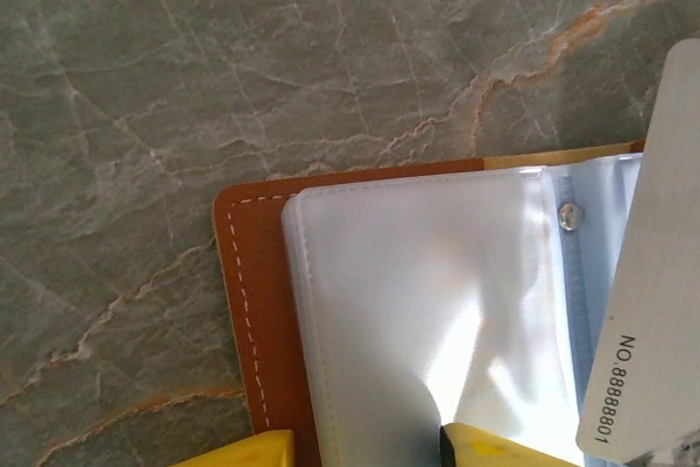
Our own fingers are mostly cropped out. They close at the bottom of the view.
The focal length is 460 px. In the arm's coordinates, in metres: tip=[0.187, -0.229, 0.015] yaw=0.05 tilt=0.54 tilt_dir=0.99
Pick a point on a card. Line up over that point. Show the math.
Card: at (664, 412)
Going straight down, the gripper lands at: (372, 450)
Error right in the picture ≈ 0.054 m
Error up in the picture ≈ 0.007 m
Picture right, in the arm's axes = (cos(yaw), sin(yaw)) = (cos(0.05), sin(0.05)) = (0.999, 0.050)
Picture up, in the arm's axes = (-sin(yaw), cos(yaw)) = (-0.050, 0.999)
Move = error right × picture right + error up × picture up = 0.054 × (0.999, 0.050) + 0.007 × (-0.050, 0.999) = (0.054, 0.010) m
Target = tip + move = (0.187, -0.229) + (0.054, 0.010) = (0.241, -0.219) m
Length of the move = √(0.054² + 0.010²) = 0.055 m
Already lined up (within 0.02 m)? 0.055 ≥ 0.02, so no
